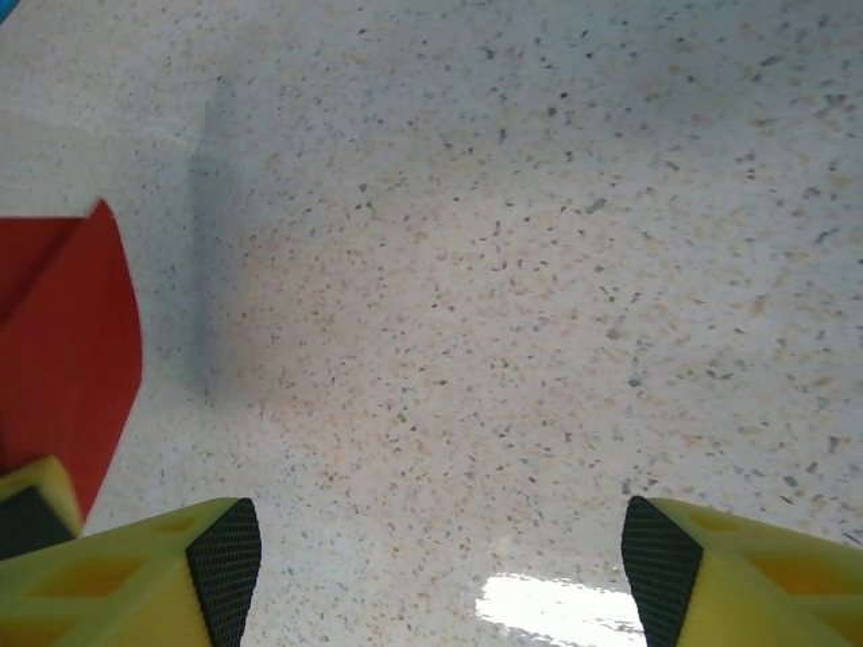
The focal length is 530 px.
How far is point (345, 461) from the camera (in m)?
0.257
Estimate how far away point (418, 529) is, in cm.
23.3
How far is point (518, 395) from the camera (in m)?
0.201
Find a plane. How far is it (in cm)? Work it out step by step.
Pixel: (68, 344)
Opposite edges: (71, 219), (71, 476)
Span in the image = 476 - 219 = 257 px
True span ≈ 12.5 cm
Depth = focal length * true span / span in the image = 530 * 12.5 / 257 = 25.8 cm
